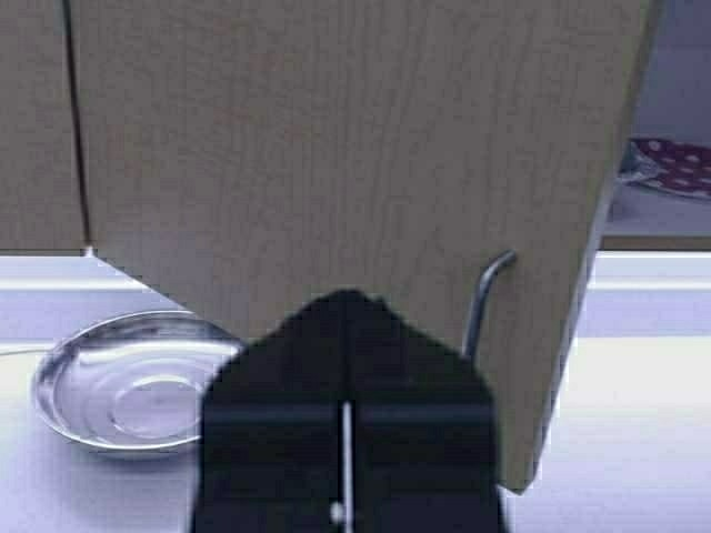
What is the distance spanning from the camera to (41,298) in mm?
936

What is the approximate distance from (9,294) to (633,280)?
2.730ft

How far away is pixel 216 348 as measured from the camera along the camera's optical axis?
966 millimetres

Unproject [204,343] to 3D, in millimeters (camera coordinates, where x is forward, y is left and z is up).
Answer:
(968, 202, -69)

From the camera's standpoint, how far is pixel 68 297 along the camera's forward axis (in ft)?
3.088

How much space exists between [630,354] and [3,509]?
85.1cm

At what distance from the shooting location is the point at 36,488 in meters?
0.794

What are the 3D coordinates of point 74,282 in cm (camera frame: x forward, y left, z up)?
(93.6, 35.9, 1.0)

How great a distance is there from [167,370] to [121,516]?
8.73 inches

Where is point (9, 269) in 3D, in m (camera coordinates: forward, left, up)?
(0.915, 0.432, 0.026)

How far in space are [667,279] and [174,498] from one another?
2.382ft

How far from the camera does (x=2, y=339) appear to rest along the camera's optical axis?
949 mm

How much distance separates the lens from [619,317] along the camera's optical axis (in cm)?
107.2

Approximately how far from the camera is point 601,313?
1065 millimetres

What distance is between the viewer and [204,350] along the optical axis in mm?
965

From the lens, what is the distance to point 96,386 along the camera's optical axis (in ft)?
2.969
